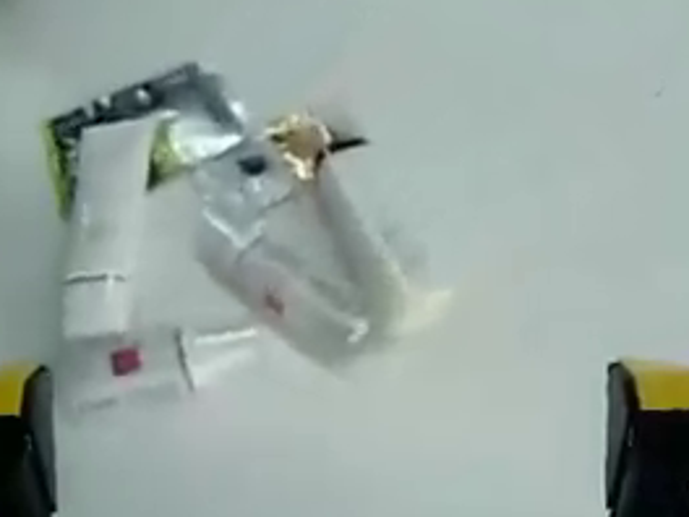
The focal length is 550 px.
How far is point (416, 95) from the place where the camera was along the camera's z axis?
17.27 inches

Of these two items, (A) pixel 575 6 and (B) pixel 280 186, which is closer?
(B) pixel 280 186

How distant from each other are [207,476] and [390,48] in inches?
15.22

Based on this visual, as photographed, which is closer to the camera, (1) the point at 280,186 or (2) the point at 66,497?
(2) the point at 66,497

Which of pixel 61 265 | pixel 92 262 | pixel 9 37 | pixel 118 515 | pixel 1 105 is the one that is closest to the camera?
pixel 118 515

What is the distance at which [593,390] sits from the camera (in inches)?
11.65

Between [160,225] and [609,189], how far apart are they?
32.4cm

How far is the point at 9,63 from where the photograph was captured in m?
0.451

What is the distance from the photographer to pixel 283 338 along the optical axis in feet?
1.022

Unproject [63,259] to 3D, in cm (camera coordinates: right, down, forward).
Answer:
(-18.3, 0.8, 33.3)

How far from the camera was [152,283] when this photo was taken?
1.076ft

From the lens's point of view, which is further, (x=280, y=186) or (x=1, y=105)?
(x=1, y=105)

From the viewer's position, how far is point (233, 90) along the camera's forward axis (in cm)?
43.3

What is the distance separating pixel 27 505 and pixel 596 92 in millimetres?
504

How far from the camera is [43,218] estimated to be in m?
0.351

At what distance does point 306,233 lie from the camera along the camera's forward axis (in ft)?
1.167

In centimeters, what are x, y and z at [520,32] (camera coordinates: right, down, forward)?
(18.1, -22.0, 50.4)

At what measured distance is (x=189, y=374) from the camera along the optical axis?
272mm

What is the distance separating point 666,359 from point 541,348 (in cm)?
8.7

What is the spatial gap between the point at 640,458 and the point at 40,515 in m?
0.098

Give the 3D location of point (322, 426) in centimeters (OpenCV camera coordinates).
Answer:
(-1.1, 9.0, 28.5)

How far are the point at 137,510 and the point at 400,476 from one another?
0.133m

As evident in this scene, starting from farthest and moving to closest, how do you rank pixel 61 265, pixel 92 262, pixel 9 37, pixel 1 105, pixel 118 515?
pixel 9 37 → pixel 1 105 → pixel 61 265 → pixel 92 262 → pixel 118 515
